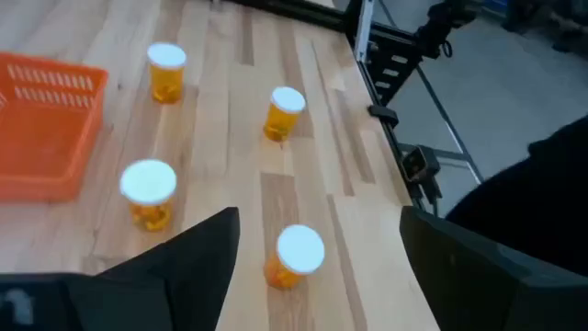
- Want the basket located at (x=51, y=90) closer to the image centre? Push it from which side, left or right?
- left
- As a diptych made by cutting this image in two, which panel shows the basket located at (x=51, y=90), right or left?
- left
